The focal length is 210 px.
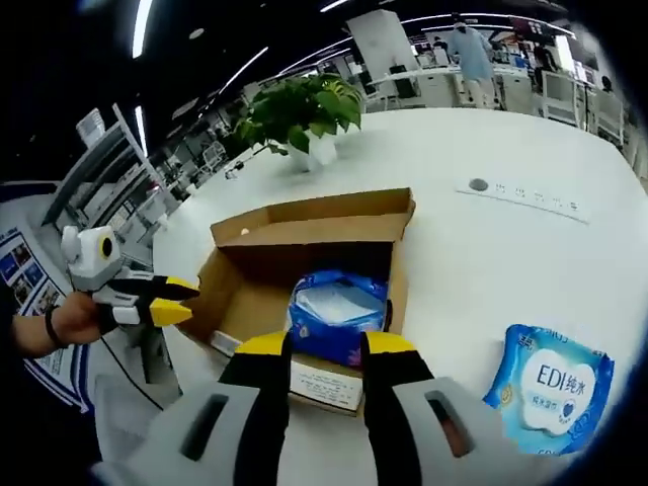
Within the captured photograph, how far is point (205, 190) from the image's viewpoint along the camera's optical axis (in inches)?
46.60

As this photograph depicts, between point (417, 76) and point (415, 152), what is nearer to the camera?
point (415, 152)

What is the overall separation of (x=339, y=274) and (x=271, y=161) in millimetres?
829

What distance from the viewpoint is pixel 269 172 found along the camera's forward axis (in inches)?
31.30

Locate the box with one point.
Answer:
(304, 227)

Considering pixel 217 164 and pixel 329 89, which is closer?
pixel 329 89

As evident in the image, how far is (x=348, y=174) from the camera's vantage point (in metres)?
0.51

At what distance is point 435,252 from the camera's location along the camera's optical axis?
10.34 inches

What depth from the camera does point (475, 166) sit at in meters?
0.35

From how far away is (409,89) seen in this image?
11.013 ft

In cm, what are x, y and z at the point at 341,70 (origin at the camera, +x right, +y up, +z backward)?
(43.9, 447.0, -434.4)

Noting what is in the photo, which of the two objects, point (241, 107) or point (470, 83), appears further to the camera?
point (241, 107)

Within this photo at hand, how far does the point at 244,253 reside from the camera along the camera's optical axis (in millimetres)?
309

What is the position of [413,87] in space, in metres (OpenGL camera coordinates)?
(1.820, 3.120, -3.299)

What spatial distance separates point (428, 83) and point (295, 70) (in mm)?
4227

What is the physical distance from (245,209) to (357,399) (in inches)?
24.10

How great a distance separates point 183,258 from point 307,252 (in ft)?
1.87

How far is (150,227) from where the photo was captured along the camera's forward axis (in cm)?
165.1
